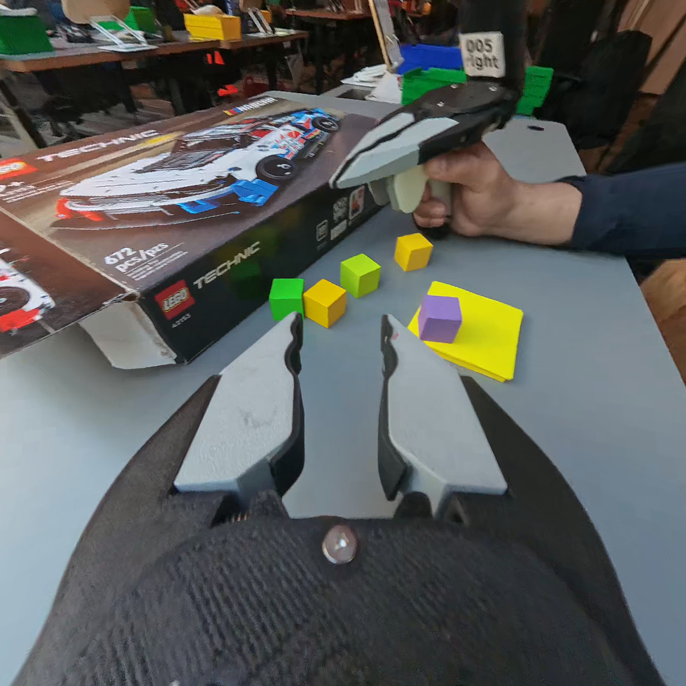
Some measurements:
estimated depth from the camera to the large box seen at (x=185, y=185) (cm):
24.7
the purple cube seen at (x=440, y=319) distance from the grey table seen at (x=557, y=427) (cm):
10.2
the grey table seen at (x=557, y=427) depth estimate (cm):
18.8
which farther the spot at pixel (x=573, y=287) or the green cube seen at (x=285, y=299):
spot at pixel (x=573, y=287)
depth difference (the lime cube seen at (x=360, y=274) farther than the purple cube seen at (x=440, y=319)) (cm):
4.4
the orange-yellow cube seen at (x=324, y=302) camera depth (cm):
22.3
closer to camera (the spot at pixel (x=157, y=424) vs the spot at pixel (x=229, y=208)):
spot at pixel (x=157, y=424)
